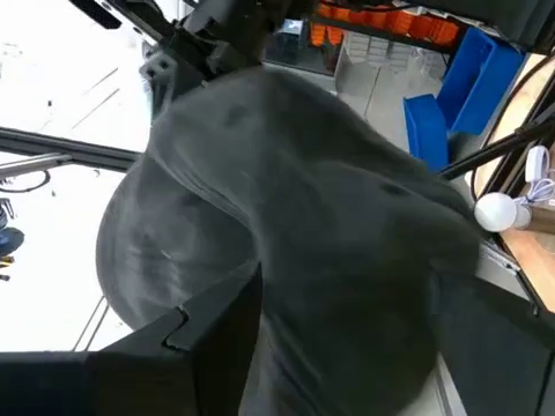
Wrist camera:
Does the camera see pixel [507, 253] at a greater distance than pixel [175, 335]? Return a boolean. true
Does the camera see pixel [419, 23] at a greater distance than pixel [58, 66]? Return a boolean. false
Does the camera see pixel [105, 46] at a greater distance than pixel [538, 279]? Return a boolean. true
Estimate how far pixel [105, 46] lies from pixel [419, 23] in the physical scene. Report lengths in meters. approximately 2.95 metres
